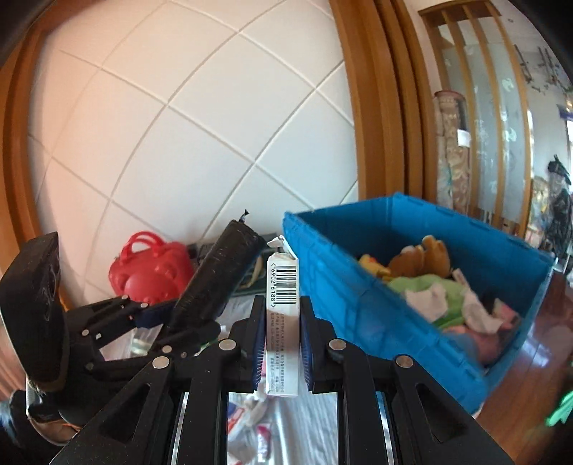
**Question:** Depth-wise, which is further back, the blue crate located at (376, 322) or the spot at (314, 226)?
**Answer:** The spot at (314, 226)

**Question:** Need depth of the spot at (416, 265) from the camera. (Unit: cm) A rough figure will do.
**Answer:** Approx. 45 cm

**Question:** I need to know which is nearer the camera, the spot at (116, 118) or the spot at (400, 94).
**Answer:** The spot at (116, 118)

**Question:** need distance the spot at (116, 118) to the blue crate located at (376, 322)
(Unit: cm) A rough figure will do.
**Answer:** Approx. 98 cm

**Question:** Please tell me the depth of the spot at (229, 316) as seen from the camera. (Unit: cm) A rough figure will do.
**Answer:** Approx. 66 cm

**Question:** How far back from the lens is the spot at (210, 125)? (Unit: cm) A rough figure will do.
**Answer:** Approx. 69 cm

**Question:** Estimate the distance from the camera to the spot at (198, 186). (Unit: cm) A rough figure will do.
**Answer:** Approx. 76 cm

